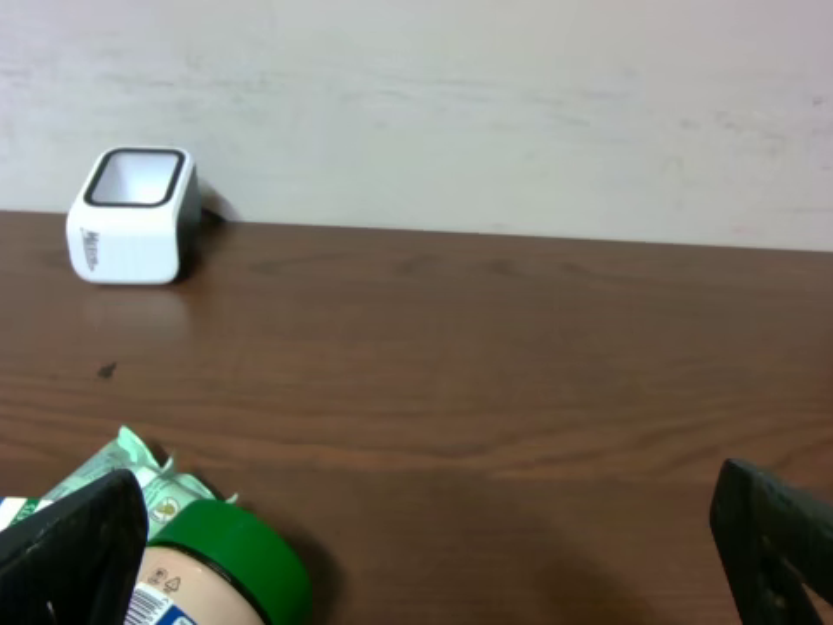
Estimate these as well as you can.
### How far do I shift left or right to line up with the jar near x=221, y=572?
left by 6.9 cm

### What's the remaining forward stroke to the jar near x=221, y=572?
approximately 6.7 cm

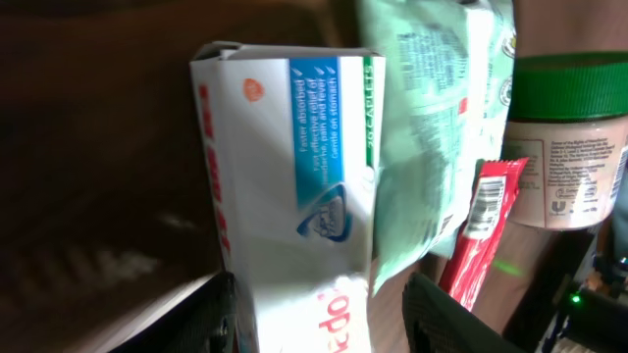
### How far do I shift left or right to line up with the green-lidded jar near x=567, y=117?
right by 11.7 cm

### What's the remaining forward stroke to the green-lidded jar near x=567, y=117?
approximately 7.2 cm

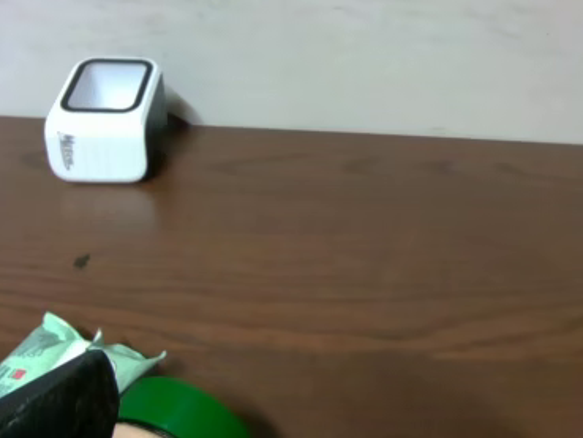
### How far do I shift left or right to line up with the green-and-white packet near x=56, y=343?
left by 16.7 cm

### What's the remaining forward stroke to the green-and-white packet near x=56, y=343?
approximately 14.5 cm

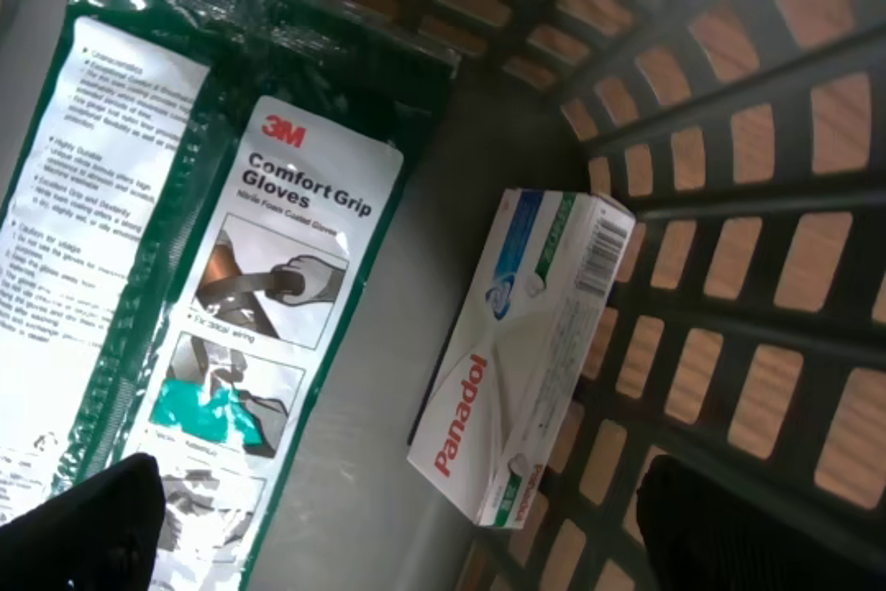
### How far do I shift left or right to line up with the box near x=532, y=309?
right by 5.0 cm

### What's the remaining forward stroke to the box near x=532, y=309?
approximately 10.1 cm

